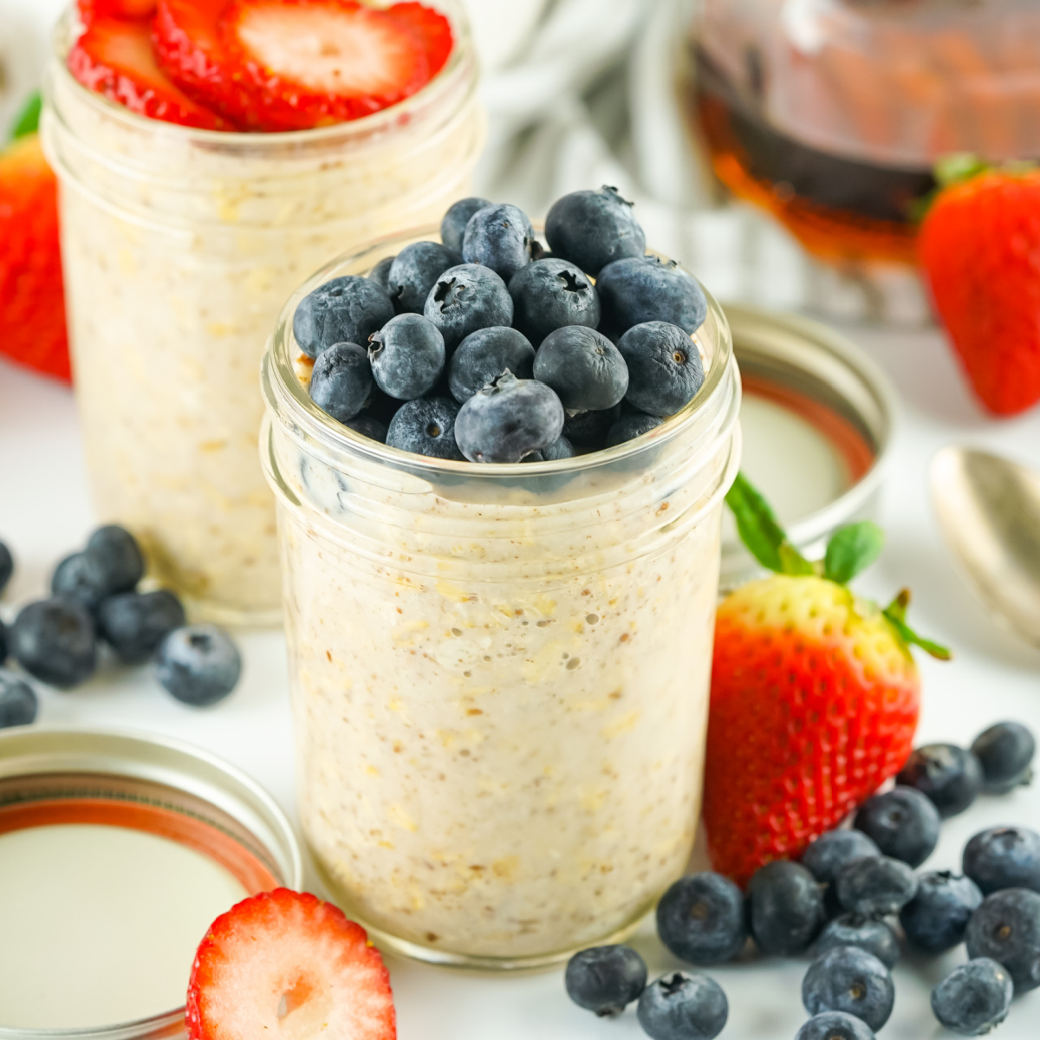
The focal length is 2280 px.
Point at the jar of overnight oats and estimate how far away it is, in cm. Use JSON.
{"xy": [500, 665], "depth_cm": 31.9}
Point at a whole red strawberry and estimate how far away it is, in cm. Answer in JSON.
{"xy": [801, 695], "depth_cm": 36.2}
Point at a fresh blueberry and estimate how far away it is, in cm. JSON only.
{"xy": [648, 295], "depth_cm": 31.6}
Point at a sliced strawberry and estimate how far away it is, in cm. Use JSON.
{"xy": [133, 74], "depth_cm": 38.4}
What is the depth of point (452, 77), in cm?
39.1
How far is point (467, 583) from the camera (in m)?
0.31
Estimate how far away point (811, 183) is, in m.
0.53
